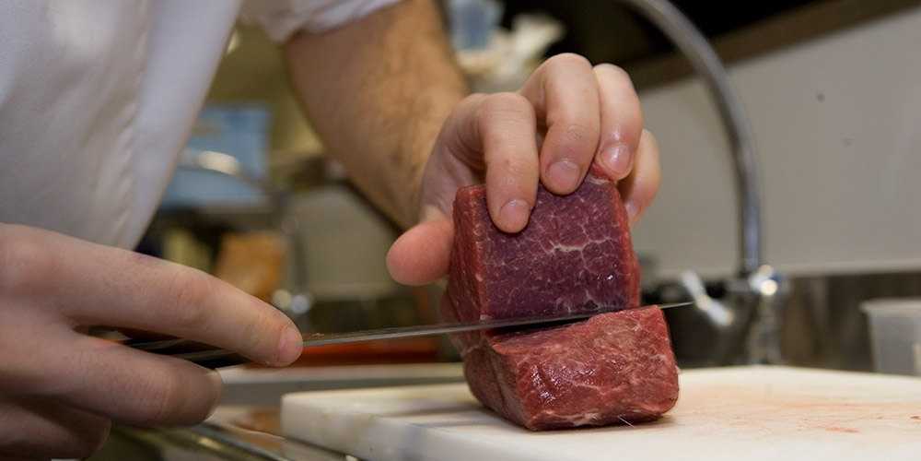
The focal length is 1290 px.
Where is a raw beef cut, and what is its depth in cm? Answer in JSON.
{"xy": [555, 283], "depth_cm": 45.2}
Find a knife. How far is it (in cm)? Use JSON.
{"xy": [369, 335], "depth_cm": 40.1}
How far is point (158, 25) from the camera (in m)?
0.55
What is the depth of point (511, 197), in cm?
44.0
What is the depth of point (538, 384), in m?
0.42
